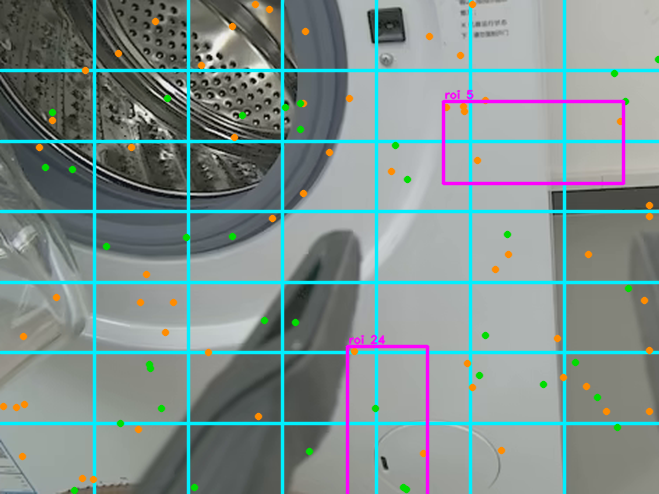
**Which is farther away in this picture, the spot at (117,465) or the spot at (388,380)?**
The spot at (117,465)

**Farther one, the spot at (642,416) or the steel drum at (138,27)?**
The steel drum at (138,27)

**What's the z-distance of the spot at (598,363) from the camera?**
81.8 cm

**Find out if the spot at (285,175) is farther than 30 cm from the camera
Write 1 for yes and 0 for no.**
1

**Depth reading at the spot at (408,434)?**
62.4 cm

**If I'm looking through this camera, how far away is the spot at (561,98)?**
100.9 cm

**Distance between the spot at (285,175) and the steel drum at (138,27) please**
49.3 cm

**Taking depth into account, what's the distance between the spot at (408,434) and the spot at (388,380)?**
6.7 cm

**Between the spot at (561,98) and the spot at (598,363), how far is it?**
42.2 cm

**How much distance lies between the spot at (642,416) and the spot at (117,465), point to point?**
54.9 cm

